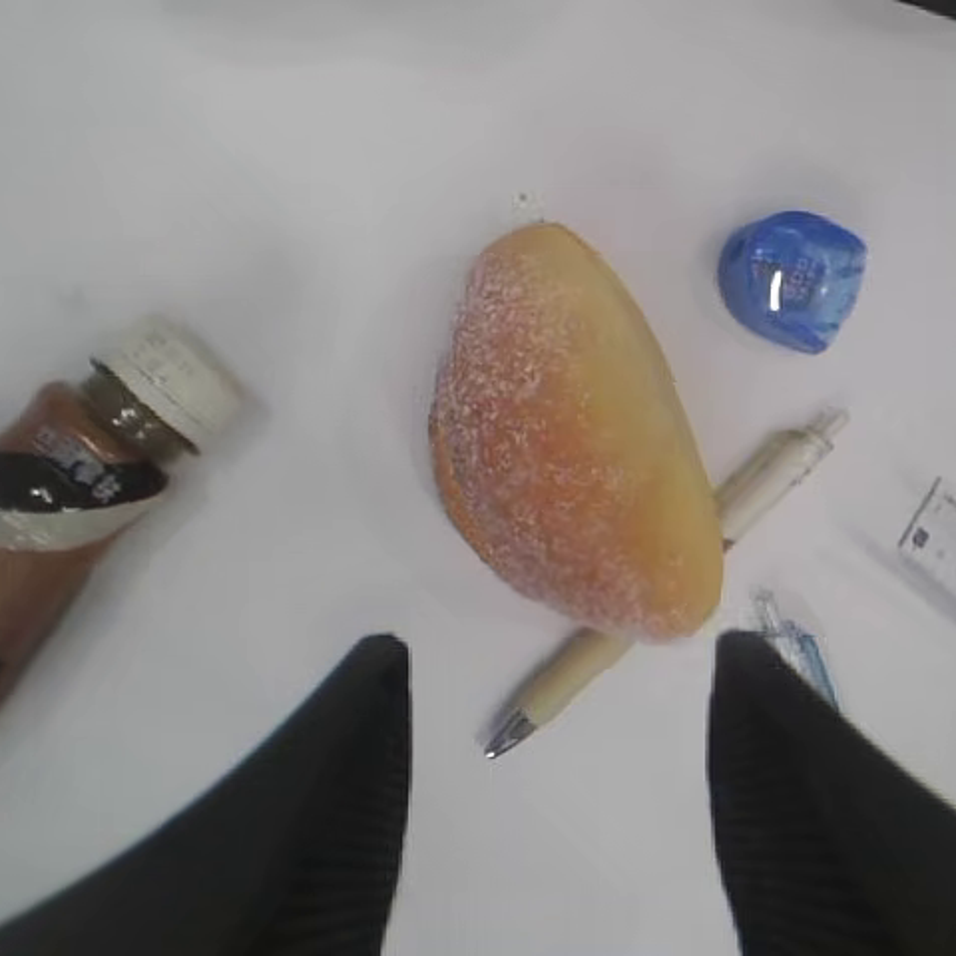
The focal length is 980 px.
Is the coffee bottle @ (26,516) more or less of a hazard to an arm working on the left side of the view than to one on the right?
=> more
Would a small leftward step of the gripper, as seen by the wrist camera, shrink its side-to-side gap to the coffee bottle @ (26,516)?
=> yes
